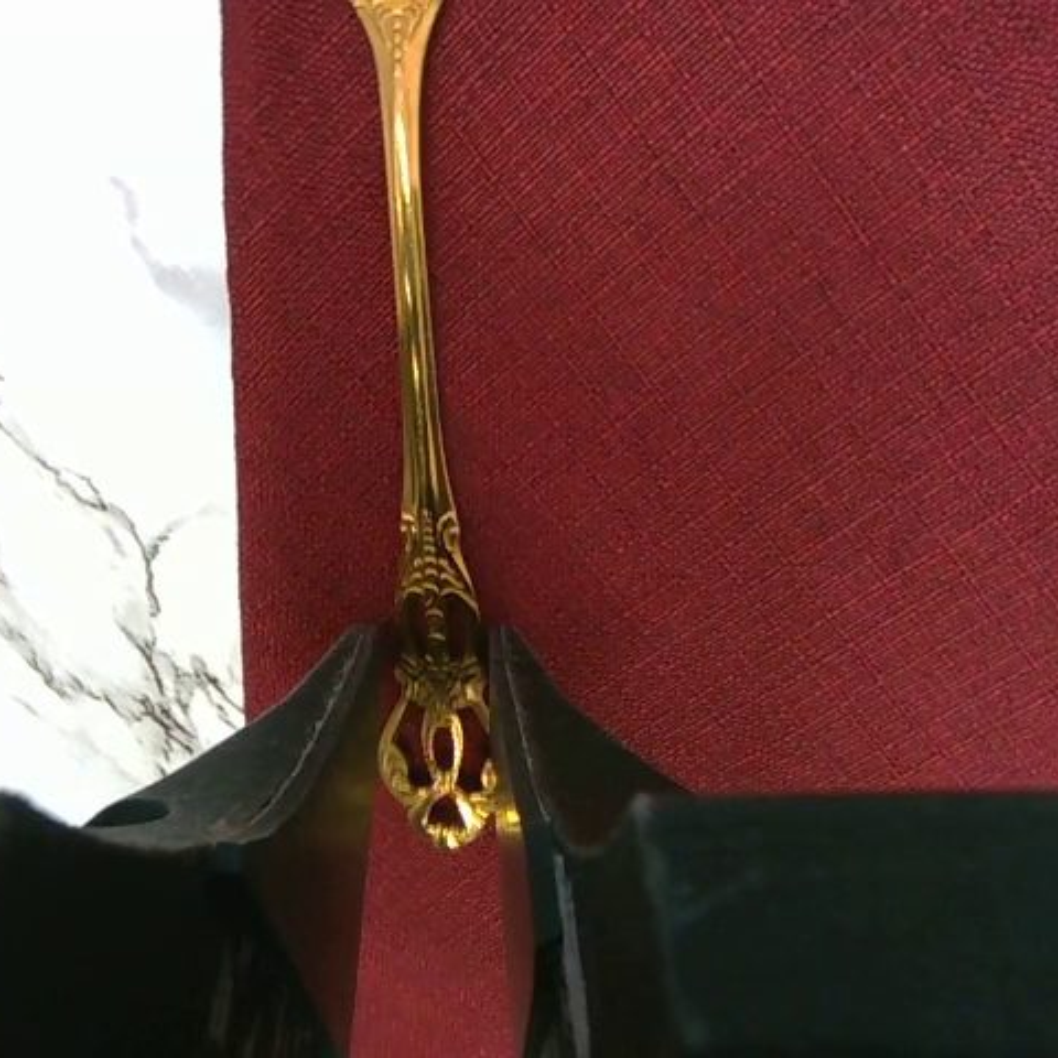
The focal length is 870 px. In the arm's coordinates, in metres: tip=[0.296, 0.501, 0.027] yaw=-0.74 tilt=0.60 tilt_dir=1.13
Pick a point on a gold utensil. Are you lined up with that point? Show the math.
Gold utensil: at (435, 765)
Spot straight below the gripper: (433, 648)
Gap right in the image ~ 0.001 m
Gap up in the image ~ -0.022 m
Image right, in the arm's axes = (cos(yaw), sin(yaw)) = (cos(-0.74), sin(-0.74)) = (0.738, -0.674)
Image up, in the arm's axes = (-sin(yaw), cos(yaw)) = (0.674, 0.738)
Move = gap right * image right + gap up * image up = 0.001 * (0.738, -0.674) + (-0.022) * (0.674, 0.738) = (-0.014, -0.017) m
Goal = tip + move = (0.296, 0.501) + (-0.014, -0.017) = (0.282, 0.484) m
Length of the move = sqrt((-0.014)**2 + (-0.017)**2) = 0.022 m
Lined up (within 0.02 m)? 0.022 >= 0.02, so no
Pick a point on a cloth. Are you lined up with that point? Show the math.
Cloth: at (803, 276)
Spot straight below the gripper: (433, 648)
Gap right in the image ~ 0.055 m
Gap up in the image ~ 0.061 m
Image right, in the arm's axes = (cos(yaw), sin(yaw)) = (cos(-0.74), sin(-0.74)) = (0.738, -0.674)
Image up, in the arm's axes = (-sin(yaw), cos(yaw)) = (0.674, 0.738)
Move = gap right * image right + gap up * image up = 0.055 * (0.738, -0.674) + 0.061 * (0.674, 0.738) = (0.082, 0.008) m
Goal = tip + move = (0.296, 0.501) + (0.082, 0.008) = (0.378, 0.509) m
Length of the move = sqrt(0.082**2 + 0.008**2) = 0.082 m
Lined up (within 0.02 m)? 0.082 >= 0.02, so no
